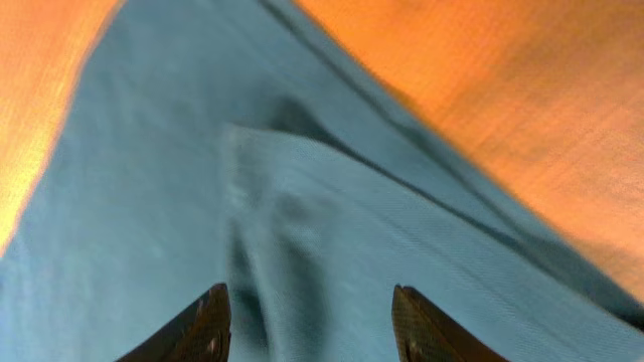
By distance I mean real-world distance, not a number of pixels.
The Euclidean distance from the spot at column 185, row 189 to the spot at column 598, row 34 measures 21.2 cm.
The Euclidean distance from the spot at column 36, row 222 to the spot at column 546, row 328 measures 35.5 cm.
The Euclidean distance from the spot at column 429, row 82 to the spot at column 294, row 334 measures 14.6 cm.
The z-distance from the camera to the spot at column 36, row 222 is 26.8 cm.
